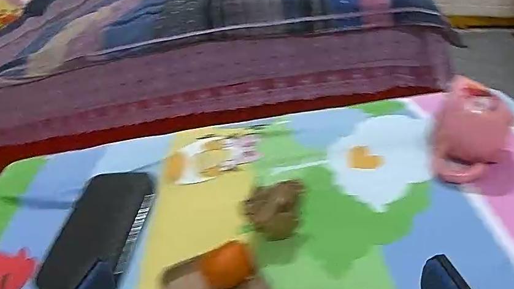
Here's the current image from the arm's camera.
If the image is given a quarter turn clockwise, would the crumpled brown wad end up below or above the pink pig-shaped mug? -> above
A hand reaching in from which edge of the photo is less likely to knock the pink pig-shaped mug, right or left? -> left
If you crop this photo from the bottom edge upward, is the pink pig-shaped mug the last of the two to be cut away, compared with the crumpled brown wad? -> yes
